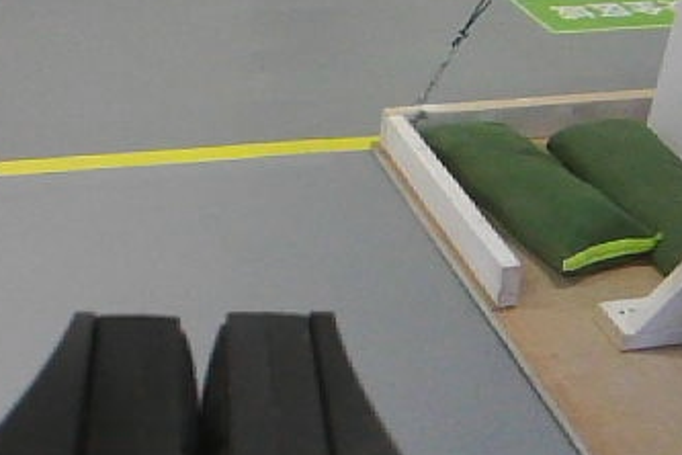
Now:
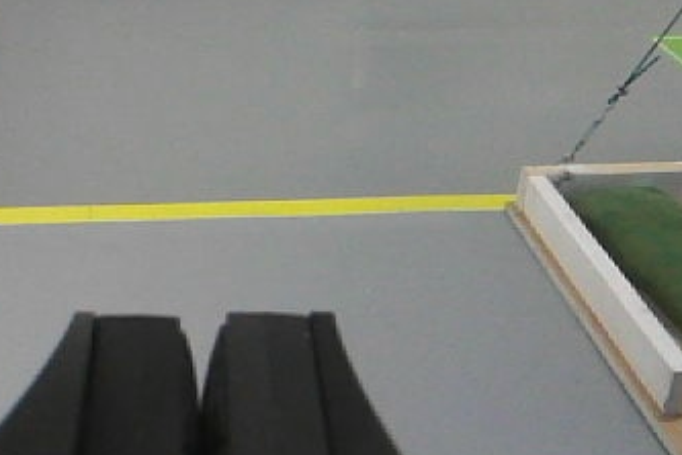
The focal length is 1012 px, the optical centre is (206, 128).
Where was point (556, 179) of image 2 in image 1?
[412, 118]
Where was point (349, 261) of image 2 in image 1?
[228, 198]
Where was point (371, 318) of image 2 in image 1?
[247, 244]
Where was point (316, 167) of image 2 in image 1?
[200, 119]
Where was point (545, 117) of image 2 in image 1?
[410, 69]
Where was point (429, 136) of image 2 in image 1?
[304, 89]
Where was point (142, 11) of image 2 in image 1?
out of view
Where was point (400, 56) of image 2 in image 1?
[281, 20]
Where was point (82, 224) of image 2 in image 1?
out of view
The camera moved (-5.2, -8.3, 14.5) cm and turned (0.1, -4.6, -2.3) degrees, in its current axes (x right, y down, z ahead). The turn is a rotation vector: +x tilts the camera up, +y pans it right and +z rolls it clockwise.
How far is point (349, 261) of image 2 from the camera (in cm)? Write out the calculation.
Same point in image 1: (228, 198)
Lens distortion: small
Corrected for the turn = (228, 198) rotated by (-0.1, 4.6, 2.3) degrees = (307, 203)
Parallax in y = 203 - 261 = -58 px
Pixels from centre = 203 - 128 = 75 px
Depth = (focal length * move down - pixels from centre * move ahead) / parallax = (1012 * (-8.3) - 75 * 14.5) / (-58) = (-8399.6 - 1087.5) / (-58) = -9487.1 / (-58) = 163.6 cm
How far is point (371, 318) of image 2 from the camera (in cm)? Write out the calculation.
Same point in image 1: (247, 244)
Lens distortion: small
Corrected for the turn = (247, 244) rotated by (-0.1, 4.6, 2.3) degrees = (324, 250)
Parallax in y = 250 - 318 = -68 px
Pixels from centre = 250 - 128 = 122 px
Depth = (focal length * move down - pixels from centre * move ahead) / parallax = (1012 * (-8.3) - 122 * 14.5) / (-68) = (-8399.6 - 1769) / (-68) = -10168.6 / (-68) = 149.5 cm
